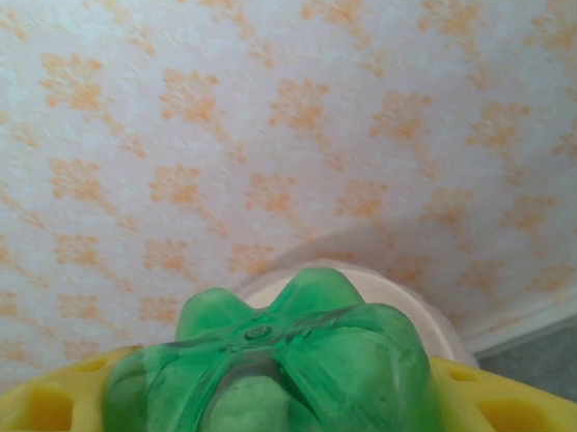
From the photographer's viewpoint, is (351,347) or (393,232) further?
(393,232)

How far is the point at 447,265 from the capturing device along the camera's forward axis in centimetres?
48.7

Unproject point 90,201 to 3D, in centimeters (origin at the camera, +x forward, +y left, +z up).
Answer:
(40.1, 19.7, 1.4)

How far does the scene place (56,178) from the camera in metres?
0.383

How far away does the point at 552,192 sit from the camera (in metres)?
0.431

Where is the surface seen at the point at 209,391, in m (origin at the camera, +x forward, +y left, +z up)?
(0.062, 0.012, -0.027)

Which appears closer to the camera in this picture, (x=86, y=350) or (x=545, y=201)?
(x=545, y=201)

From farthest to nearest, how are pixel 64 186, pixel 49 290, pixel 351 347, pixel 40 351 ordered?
1. pixel 40 351
2. pixel 49 290
3. pixel 64 186
4. pixel 351 347

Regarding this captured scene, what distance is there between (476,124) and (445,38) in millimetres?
90

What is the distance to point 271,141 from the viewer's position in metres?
0.376

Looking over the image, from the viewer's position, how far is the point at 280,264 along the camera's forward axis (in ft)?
1.538

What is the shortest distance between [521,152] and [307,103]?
0.221 meters

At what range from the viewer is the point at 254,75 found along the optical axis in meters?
0.338

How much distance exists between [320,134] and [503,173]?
0.197 metres

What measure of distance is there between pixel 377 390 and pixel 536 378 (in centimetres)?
52.7

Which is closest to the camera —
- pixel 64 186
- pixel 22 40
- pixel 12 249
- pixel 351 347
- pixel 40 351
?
pixel 351 347

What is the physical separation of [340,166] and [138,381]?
34.0 centimetres

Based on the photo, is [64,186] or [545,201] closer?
[64,186]

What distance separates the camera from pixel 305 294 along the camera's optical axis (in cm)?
9.2

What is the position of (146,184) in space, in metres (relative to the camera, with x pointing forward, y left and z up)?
(0.395, 0.138, 0.030)

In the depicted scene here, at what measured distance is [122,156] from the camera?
375 mm

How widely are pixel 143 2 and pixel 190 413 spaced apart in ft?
1.046

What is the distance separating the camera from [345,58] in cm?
33.5
